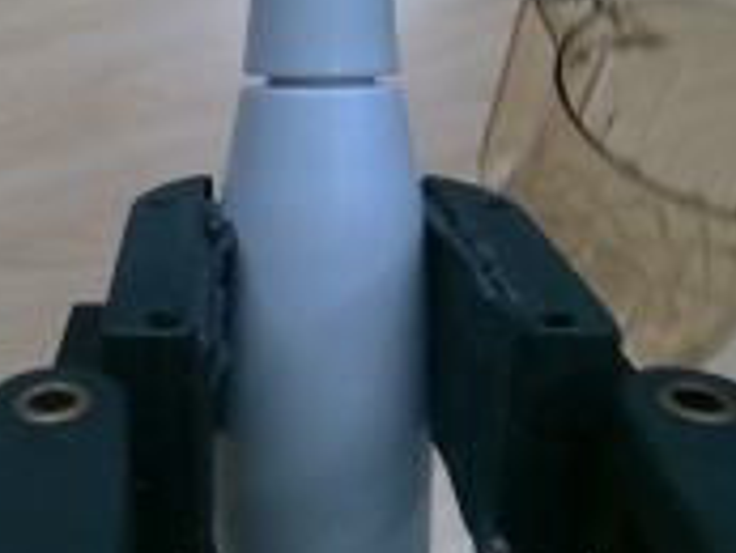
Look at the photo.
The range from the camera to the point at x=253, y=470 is 0.097 m.
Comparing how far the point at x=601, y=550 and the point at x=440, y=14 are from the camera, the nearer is the point at x=601, y=550.
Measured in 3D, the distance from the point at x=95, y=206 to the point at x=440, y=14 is 0.176 m.
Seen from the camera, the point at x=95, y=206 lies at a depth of 0.310 m.
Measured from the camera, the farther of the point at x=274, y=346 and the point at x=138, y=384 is the point at x=274, y=346.
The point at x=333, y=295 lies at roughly 0.094 m from the camera.
